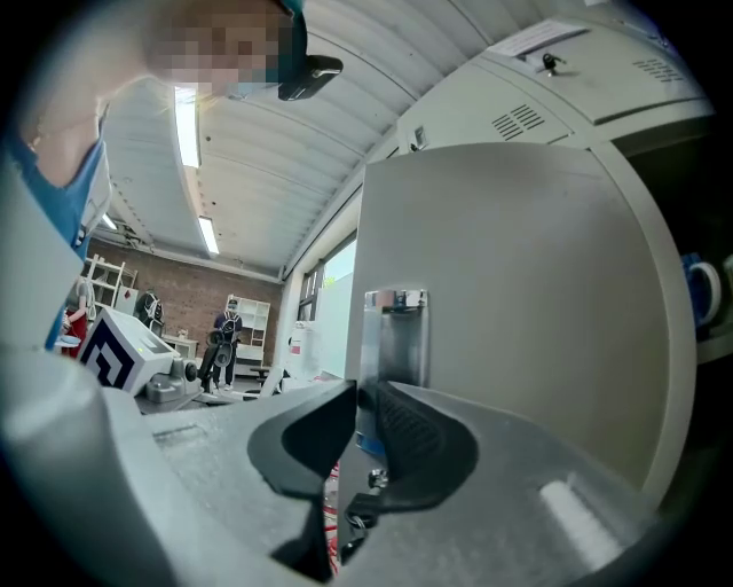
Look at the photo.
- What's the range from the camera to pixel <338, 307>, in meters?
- 2.232 m.
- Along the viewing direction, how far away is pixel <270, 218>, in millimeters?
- 2465 mm.
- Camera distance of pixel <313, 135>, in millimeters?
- 1266 mm.
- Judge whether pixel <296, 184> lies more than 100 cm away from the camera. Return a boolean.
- True
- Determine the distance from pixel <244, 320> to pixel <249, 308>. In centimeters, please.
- 30.8 cm.
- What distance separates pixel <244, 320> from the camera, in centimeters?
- 372.9 cm.
